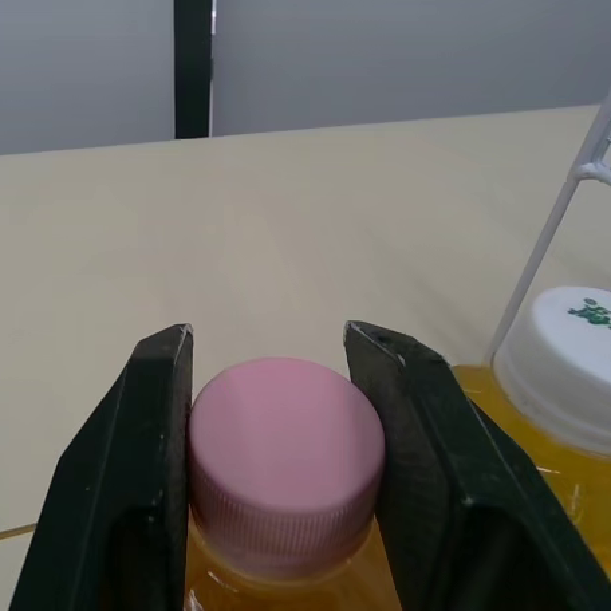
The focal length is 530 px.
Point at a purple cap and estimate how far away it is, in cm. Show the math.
Location: (284, 437)
Opposite edges: (286, 359), (286, 576)
Size in pixels = 576 − 359 = 217 px
Real size ≈ 3.2 cm
Depth = focal length × real size / size in pixels = 530 × 3.2 / 217 = 7.8 cm
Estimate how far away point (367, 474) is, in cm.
7.2
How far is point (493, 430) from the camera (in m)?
0.064
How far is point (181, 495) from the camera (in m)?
0.071
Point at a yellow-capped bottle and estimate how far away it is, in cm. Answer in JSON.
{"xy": [567, 382], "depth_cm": 8.1}
